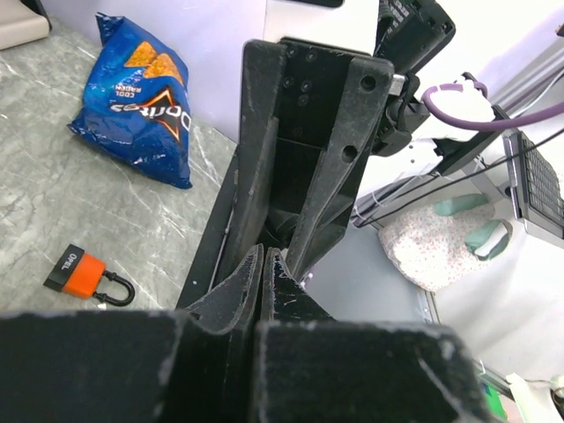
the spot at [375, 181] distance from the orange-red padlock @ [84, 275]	36.5 cm
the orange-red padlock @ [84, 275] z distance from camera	34.0 cm
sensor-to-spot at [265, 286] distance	9.8 cm
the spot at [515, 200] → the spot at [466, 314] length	92.1 cm
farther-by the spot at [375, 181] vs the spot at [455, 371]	43.8 cm
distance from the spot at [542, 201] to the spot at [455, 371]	69.5 cm
